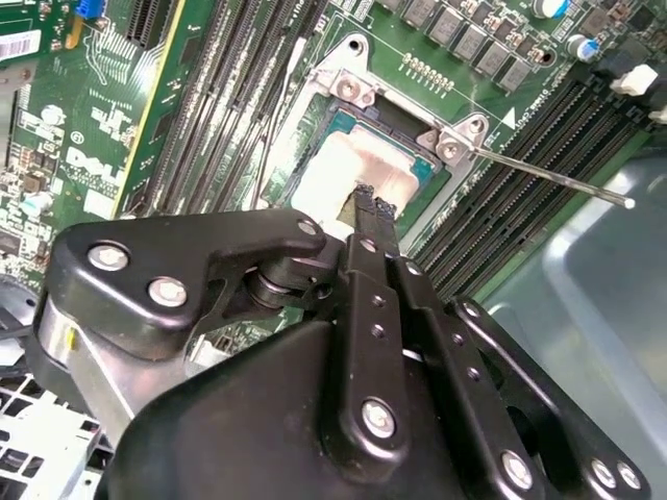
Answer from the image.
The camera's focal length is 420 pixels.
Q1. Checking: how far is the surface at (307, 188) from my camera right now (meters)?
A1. Roughly 0.171 meters from the viewpoint.

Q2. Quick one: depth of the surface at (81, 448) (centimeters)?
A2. Close to 23.5 centimeters.

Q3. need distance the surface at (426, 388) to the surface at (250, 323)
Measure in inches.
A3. I'd say 6.1 inches.

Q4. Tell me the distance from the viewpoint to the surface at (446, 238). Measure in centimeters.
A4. The depth is 18.7 centimeters.

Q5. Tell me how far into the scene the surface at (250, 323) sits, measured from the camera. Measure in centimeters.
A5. Depth: 22.5 centimeters.

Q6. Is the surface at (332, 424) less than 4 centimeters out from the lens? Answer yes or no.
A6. no

